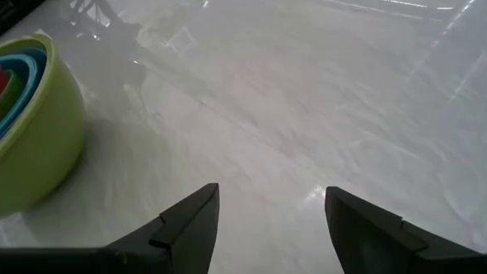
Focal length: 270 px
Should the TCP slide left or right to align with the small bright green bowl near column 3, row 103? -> left
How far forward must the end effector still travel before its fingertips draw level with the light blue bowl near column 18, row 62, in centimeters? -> 14.3
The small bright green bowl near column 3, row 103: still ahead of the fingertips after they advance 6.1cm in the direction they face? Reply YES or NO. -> YES
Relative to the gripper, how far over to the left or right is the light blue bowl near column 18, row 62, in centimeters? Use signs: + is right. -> -20.7
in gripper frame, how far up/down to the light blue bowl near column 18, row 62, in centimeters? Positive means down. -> -4.6
